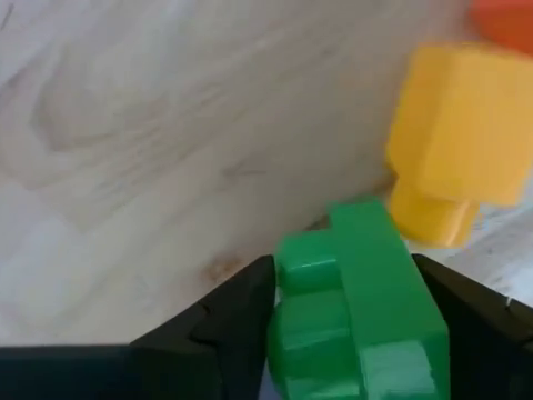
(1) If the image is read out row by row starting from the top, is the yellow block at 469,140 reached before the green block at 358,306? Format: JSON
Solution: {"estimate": "yes"}
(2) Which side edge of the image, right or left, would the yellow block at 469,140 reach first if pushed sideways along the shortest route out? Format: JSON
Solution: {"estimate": "right"}
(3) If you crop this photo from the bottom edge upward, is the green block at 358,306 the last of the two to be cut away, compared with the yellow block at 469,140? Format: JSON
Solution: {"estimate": "no"}
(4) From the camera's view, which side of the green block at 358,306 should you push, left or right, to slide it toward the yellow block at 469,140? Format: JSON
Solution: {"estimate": "left"}
